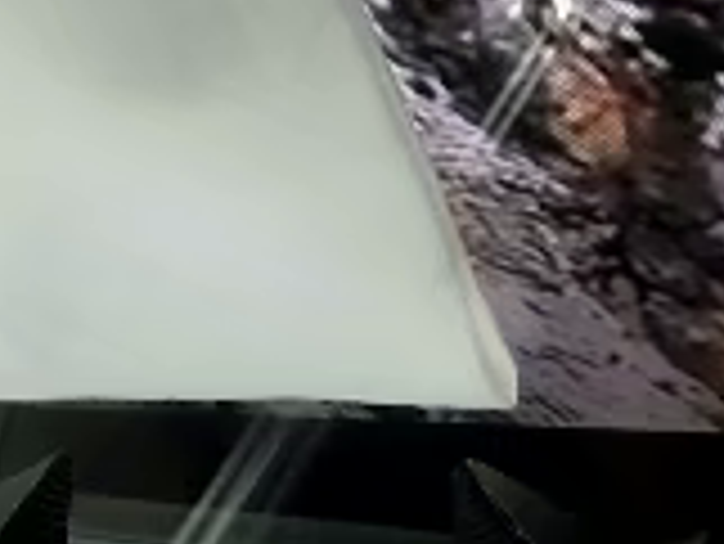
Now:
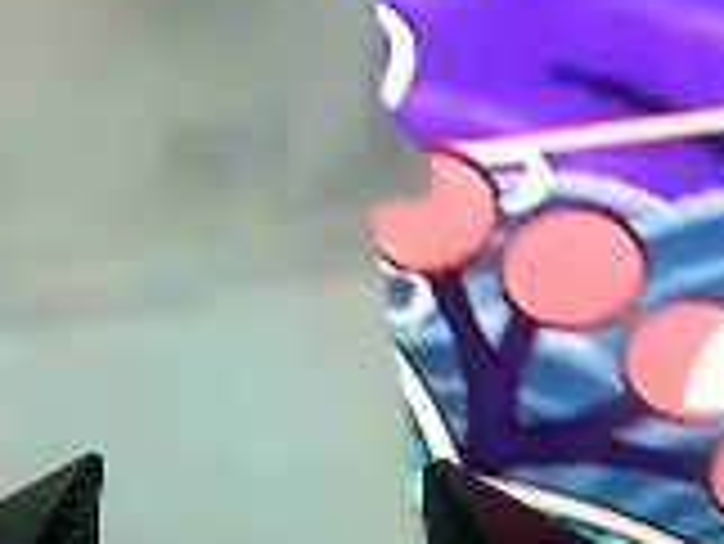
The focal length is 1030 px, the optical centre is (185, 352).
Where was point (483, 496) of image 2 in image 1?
on the gripper
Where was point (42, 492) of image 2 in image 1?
on the gripper
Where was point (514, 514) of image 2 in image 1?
on the gripper
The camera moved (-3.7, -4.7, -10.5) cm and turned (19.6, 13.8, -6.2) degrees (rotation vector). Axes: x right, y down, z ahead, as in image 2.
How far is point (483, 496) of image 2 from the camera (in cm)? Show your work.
In image 1: it moves with the camera, so can't triangulate
Estimated depth ~ 15.6 cm
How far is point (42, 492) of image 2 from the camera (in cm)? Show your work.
In image 1: it moves with the camera, so can't triangulate
Estimated depth ~ 15.6 cm
